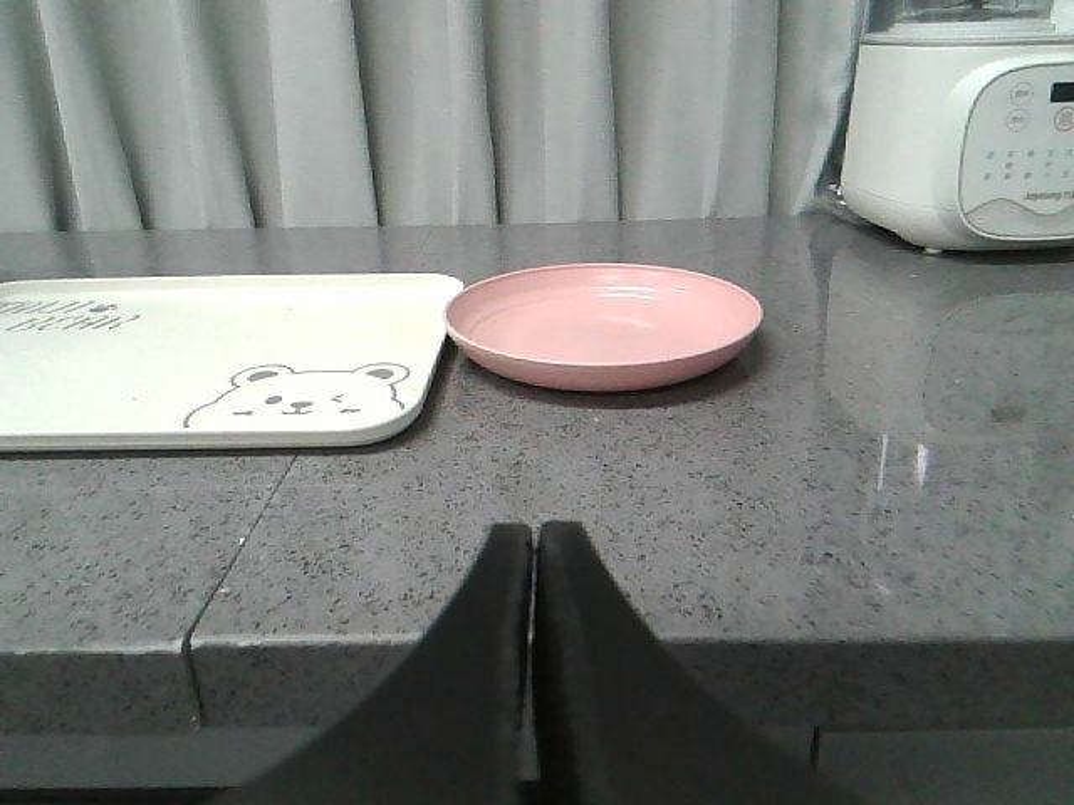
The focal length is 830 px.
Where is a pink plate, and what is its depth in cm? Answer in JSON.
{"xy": [579, 326], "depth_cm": 55.3}
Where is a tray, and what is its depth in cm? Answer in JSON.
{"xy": [319, 359], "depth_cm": 51.6}
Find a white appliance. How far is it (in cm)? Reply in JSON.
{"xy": [960, 133], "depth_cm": 63.1}
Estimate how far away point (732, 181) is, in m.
0.860
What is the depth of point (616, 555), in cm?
32.5
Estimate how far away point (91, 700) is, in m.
0.294
